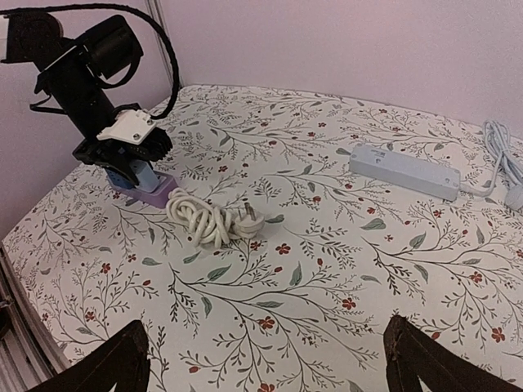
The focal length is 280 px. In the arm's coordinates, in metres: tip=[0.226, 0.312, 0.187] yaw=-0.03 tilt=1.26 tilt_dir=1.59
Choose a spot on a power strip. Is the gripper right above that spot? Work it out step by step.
Power strip: at (422, 175)
Going straight down, the gripper lands at: (298, 391)
Error right in the picture ≈ 0.202 m
Error up in the picture ≈ 0.237 m
Picture right, in the arm's axes = (cos(yaw), sin(yaw)) = (cos(-0.03), sin(-0.03)) = (1.000, -0.030)
Picture up, in the arm's axes = (-sin(yaw), cos(yaw)) = (0.030, 1.000)
Move = error right * picture right + error up * picture up = 0.202 * (1.000, -0.030) + 0.237 * (0.030, 1.000) = (0.209, 0.231) m
Target = tip + move = (0.226, 0.312) + (0.209, 0.231) = (0.435, 0.543) m
Distance to move = sqrt(0.209^2 + 0.231^2) = 0.312 m
Lined up (within 0.02 m)? 0.312 >= 0.02, so no
